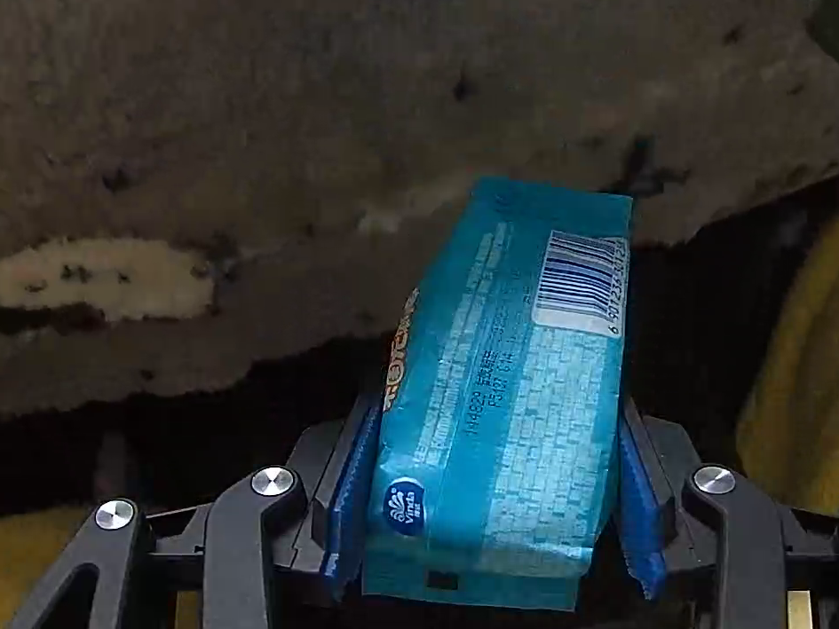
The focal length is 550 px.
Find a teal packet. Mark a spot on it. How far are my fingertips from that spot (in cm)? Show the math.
Where the fingertips would meet: at (495, 382), depth ≈ 13.1 cm
Teal packet: at (496, 467), depth ≈ 8.9 cm
Ahead = object depth - fingertip depth = 8.9 - 13.1 = -4.2 cm
Right of the fingertips ≈ 0.0 cm
Down from the fingertips ≈ 0.5 cm
Total distance = √(ahead² + right² + down²) = √((-4.2)² + 0.0² + 0.5²) = 4.2 cm
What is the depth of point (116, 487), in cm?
34.1
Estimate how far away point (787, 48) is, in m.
0.183
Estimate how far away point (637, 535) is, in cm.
7.5
